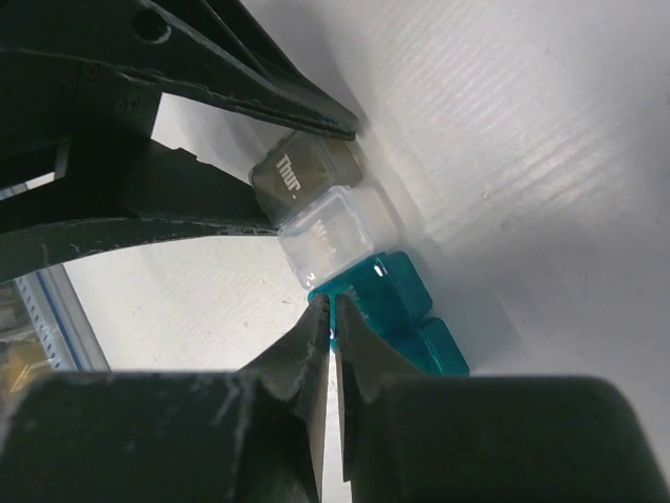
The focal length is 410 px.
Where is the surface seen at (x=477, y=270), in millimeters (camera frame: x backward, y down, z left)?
(-147, 6, -51)

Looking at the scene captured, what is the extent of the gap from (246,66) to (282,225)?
0.063 metres

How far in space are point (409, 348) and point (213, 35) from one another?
4.89 inches

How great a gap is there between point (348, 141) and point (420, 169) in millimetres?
34

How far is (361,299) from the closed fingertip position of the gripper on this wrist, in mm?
11

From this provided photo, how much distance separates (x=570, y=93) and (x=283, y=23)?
0.120 meters

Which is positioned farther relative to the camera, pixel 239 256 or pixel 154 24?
pixel 239 256

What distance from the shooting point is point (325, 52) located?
0.167 meters

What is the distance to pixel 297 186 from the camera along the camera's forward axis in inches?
6.22

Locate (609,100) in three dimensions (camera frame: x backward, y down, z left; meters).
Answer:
(-0.117, -0.045, -0.079)

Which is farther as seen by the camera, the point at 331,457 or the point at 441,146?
the point at 331,457

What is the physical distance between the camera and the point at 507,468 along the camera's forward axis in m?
0.030

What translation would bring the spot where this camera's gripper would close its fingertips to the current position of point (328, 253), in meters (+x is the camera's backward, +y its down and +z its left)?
(-0.006, -0.018, 0.002)

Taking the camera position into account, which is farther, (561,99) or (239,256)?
(239,256)

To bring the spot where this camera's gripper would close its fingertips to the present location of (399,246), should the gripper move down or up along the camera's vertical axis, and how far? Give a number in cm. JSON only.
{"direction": "up", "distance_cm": 2.1}

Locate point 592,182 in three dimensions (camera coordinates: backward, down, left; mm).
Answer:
(-123, -22, -78)

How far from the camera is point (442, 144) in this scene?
0.480 ft

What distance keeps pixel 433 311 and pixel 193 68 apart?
0.117 meters

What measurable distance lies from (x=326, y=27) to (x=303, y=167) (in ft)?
0.199

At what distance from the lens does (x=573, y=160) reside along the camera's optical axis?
0.409 feet

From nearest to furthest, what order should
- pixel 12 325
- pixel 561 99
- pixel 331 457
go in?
pixel 561 99, pixel 331 457, pixel 12 325

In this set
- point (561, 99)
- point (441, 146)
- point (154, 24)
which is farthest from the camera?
point (441, 146)

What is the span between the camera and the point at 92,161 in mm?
150

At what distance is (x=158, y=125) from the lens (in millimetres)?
238

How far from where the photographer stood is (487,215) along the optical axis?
0.142 meters

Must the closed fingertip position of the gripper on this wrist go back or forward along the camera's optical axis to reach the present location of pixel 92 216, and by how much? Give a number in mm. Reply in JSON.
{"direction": "back", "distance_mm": 20}

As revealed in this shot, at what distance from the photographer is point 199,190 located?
0.539 ft
